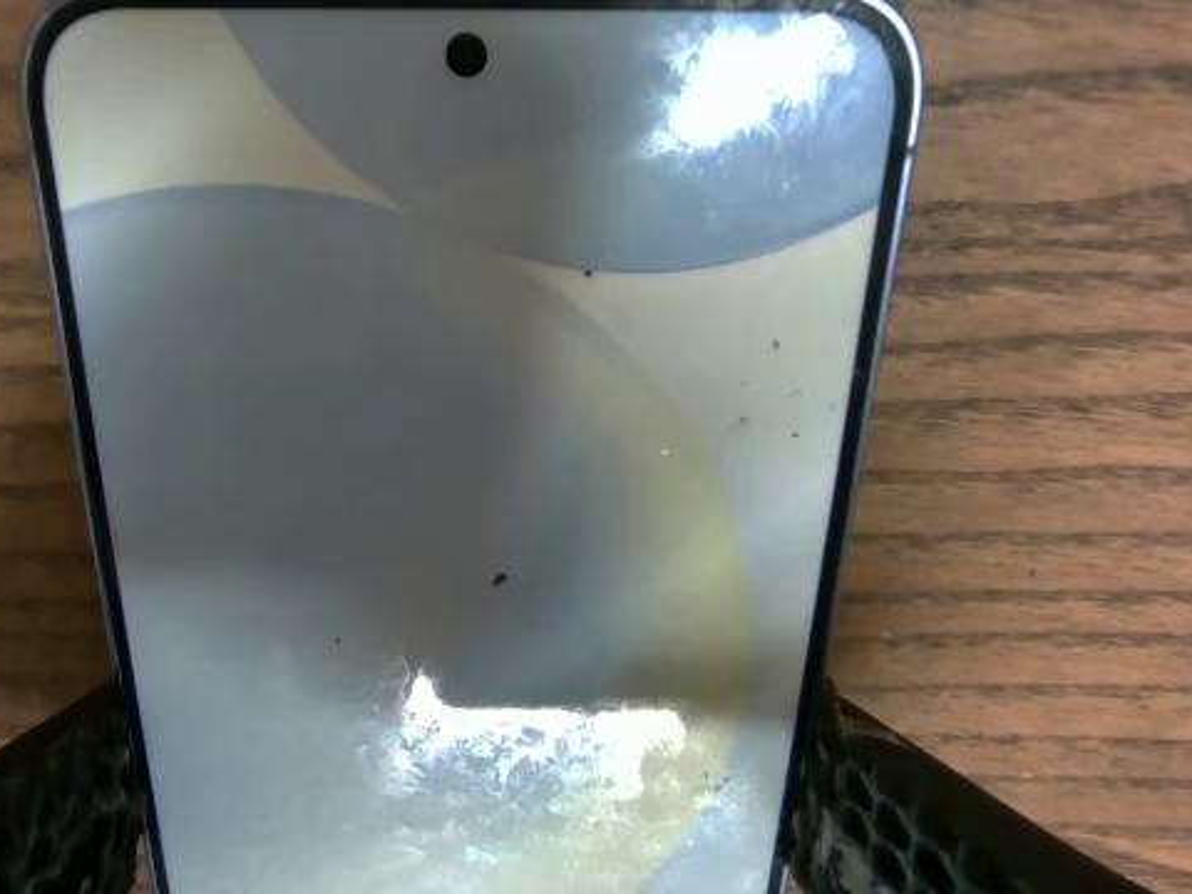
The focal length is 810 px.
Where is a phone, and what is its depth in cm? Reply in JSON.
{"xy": [473, 247], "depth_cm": 6.9}
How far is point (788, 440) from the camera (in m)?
0.07
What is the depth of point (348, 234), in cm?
6.9
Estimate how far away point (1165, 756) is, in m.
0.10
